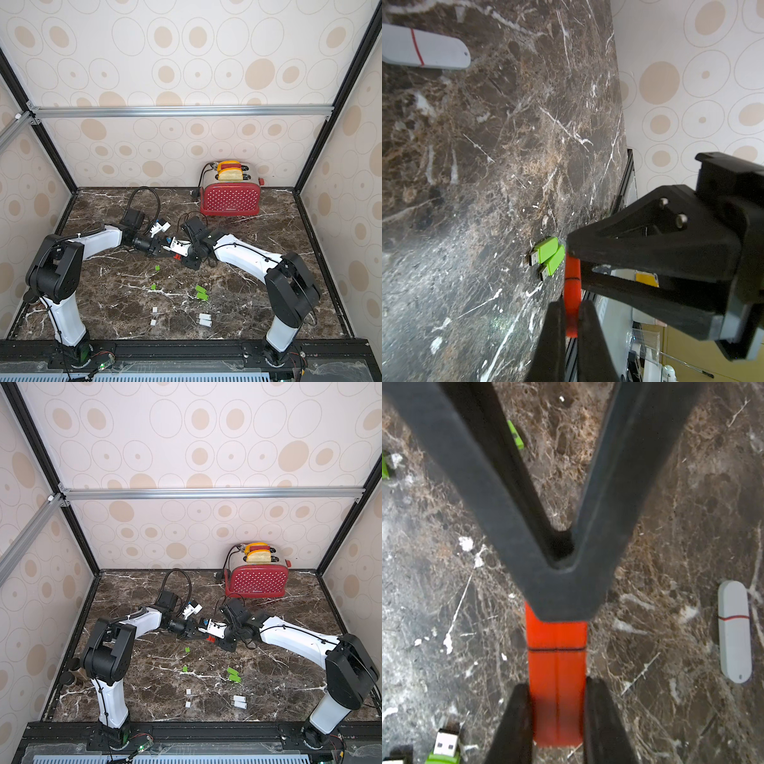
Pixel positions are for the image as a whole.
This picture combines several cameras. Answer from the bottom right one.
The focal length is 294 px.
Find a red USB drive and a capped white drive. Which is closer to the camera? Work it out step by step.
Red USB drive: pixel (556, 664), depth ≈ 8.4 cm
Capped white drive: pixel (733, 632), depth ≈ 18.8 cm
Compare the depths: 8.4 < 18.8
Closer: red USB drive
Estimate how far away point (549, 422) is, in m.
0.189
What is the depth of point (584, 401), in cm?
19.2
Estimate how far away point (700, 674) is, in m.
0.193
